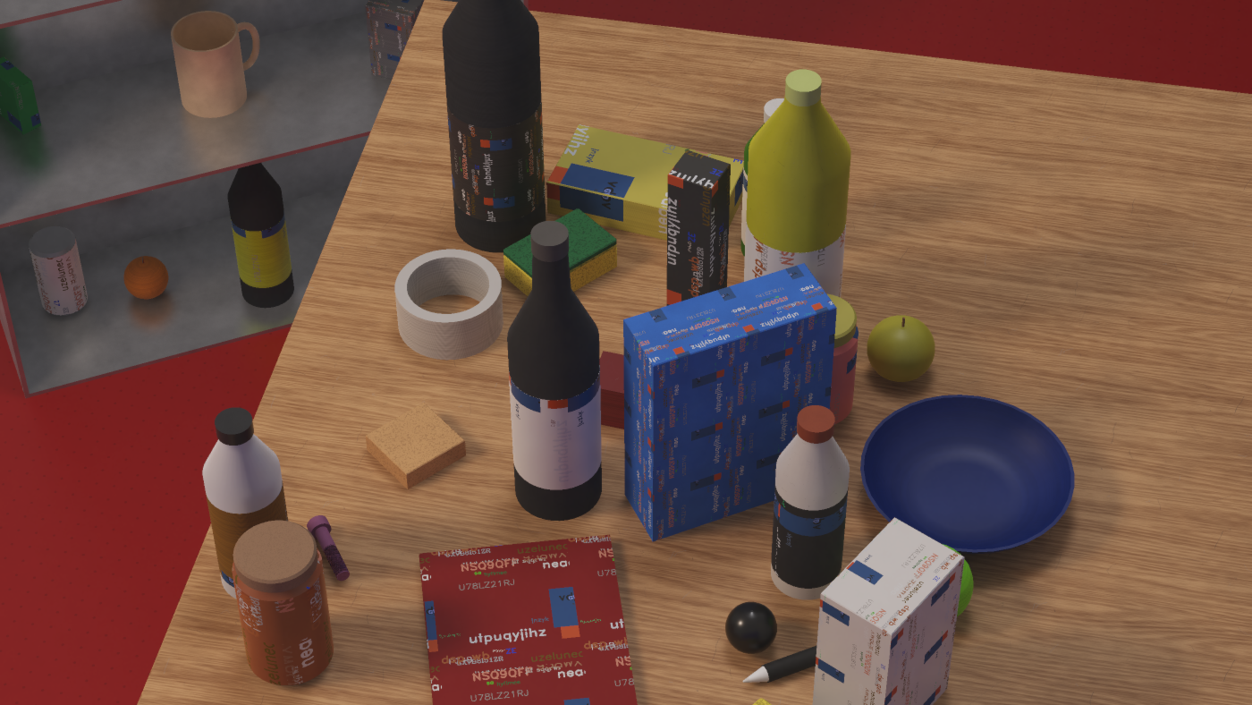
Operator: Which one is less deep in the scene, the bolt at (328, 545) or point (46, 617)?
Robot: Between point (46, 617) and the bolt at (328, 545), the nearer to the camera turns out to be the bolt at (328, 545).
Operator: Camera distance of point (566, 318)?
Robot: In this image, the depth of point (566, 318) is roughly 6.9 feet.
Operator: Is the jar at (283, 603) farther from the camera than point (609, 24)?
Robot: No
Operator: What's the as-the-crow-flies distance from point (597, 9) to the jar at (283, 603)?
Robot: The segment joining point (597, 9) and the jar at (283, 603) has a length of 7.8 feet.
Operator: What's the range from the camera to the box at (721, 395)?
Robot: The distance between the lens and the box at (721, 395) is 7.0 feet.
Operator: the depth at point (746, 338)?
Robot: The depth of point (746, 338) is 6.9 feet.
